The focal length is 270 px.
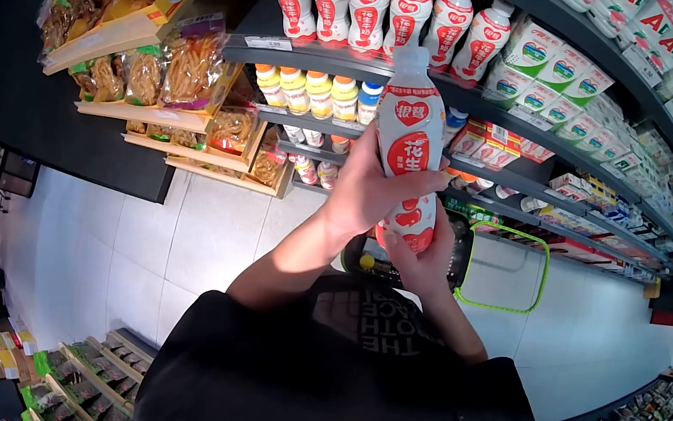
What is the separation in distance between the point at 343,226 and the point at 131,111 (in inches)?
28.14

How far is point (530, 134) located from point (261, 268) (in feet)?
1.935

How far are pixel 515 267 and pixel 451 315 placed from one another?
1.350 m

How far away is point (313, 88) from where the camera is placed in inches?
23.32

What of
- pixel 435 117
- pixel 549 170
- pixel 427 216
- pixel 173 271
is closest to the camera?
pixel 435 117

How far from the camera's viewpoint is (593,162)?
0.400 m

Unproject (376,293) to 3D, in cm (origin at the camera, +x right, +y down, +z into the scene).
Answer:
(5.8, 12.1, 37.4)

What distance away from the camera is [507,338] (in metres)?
1.219

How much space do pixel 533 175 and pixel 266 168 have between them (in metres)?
1.150

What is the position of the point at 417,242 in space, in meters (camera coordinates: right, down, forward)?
(0.084, 0.033, 0.265)

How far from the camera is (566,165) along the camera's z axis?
690 mm

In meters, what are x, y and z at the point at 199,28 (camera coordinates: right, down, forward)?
(-0.323, -0.425, 0.453)

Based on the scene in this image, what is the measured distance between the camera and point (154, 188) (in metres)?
1.268

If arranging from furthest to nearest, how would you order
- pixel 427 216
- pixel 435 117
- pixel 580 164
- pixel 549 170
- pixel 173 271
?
1. pixel 173 271
2. pixel 549 170
3. pixel 580 164
4. pixel 427 216
5. pixel 435 117

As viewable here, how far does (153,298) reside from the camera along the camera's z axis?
1266 mm

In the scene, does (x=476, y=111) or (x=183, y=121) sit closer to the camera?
(x=476, y=111)

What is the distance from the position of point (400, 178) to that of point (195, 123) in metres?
0.563

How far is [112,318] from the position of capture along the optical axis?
47.51 inches

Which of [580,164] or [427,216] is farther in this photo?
[580,164]

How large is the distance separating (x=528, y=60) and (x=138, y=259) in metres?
1.924

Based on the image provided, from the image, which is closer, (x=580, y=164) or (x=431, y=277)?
(x=431, y=277)

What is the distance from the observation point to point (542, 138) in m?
0.438

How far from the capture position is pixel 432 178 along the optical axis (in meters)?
0.227
